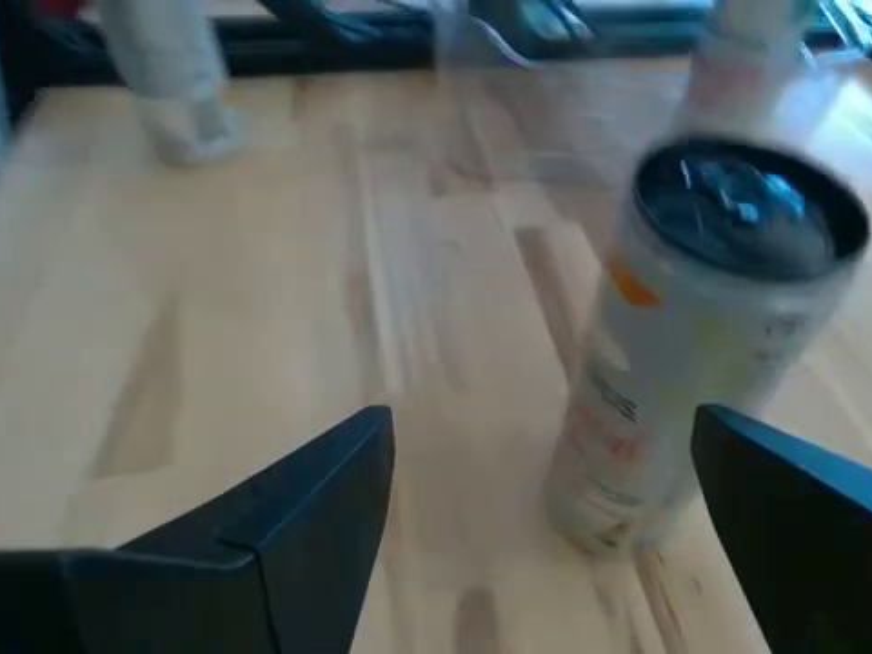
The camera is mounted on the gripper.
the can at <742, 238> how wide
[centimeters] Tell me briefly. The span of the can at <742, 238> from edge to edge is 5.0 cm.
